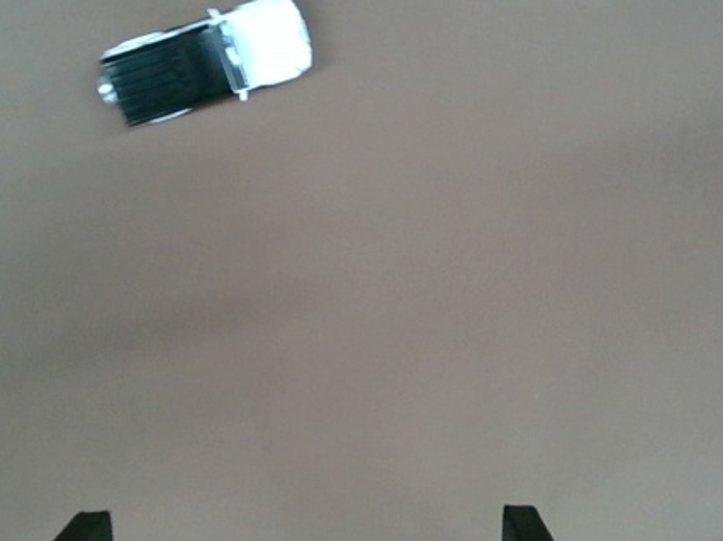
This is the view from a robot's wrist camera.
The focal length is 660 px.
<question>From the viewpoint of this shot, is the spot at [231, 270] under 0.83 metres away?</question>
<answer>Yes</answer>
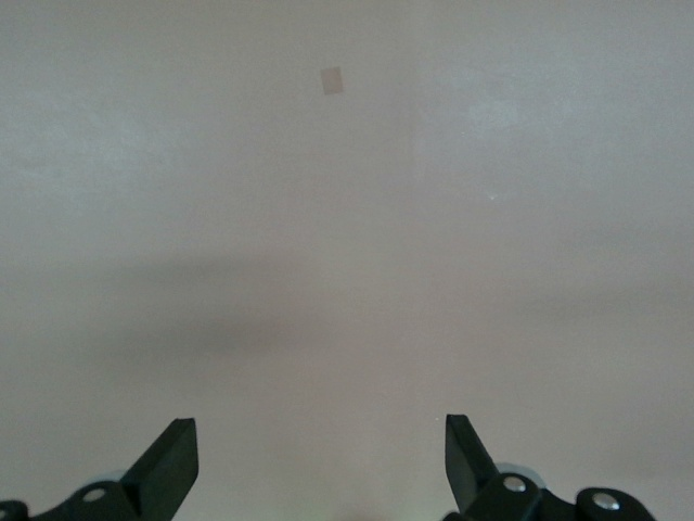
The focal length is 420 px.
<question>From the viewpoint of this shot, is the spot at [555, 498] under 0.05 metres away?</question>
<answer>No</answer>
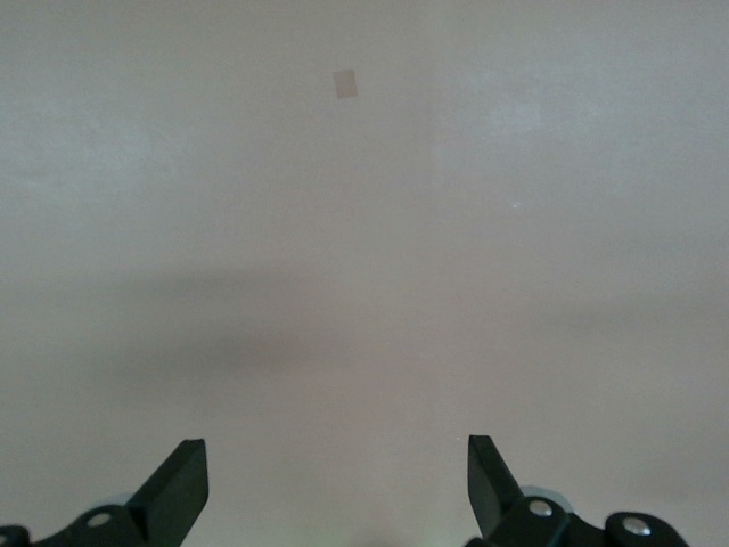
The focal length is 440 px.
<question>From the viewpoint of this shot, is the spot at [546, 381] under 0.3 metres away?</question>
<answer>No</answer>
